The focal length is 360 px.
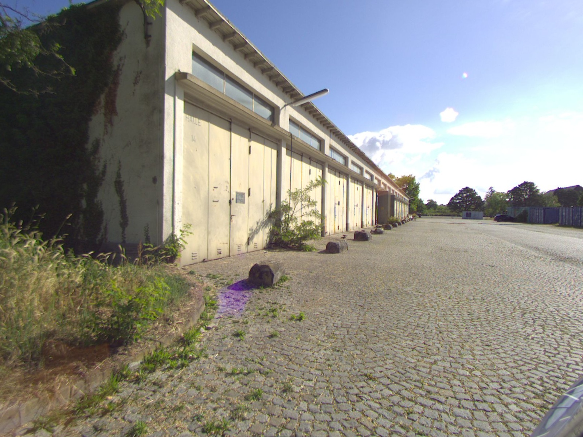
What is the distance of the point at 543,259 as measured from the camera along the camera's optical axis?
12920 mm

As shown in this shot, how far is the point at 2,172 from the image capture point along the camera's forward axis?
8165 mm

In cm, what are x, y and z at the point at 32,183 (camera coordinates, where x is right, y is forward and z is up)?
(-594, 815, 77)

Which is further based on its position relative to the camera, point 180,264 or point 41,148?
point 41,148

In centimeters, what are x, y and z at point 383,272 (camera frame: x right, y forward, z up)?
(205, 810, -115)

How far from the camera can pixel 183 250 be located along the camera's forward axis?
7948 mm

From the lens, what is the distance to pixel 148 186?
7.25 metres

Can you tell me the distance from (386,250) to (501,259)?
3.64m

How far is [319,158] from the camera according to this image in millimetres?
17861

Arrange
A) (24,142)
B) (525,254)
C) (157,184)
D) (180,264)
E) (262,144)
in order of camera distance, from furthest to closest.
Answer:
(525,254)
(262,144)
(24,142)
(180,264)
(157,184)

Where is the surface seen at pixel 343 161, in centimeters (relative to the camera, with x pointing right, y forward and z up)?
(343, 2379, 363)

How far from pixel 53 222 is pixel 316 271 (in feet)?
19.9

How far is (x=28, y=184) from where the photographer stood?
822cm

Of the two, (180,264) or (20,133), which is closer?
(180,264)

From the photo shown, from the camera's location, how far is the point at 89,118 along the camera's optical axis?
7714 millimetres

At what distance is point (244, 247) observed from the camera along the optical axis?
10612 millimetres

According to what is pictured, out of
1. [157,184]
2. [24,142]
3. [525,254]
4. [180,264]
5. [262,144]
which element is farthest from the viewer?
[525,254]

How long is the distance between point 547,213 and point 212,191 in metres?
68.4

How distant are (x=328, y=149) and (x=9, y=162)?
13846 mm

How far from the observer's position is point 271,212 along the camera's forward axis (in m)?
12.3

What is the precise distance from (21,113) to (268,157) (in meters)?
6.73

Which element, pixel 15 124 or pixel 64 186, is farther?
pixel 15 124

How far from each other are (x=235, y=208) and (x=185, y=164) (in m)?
2.44
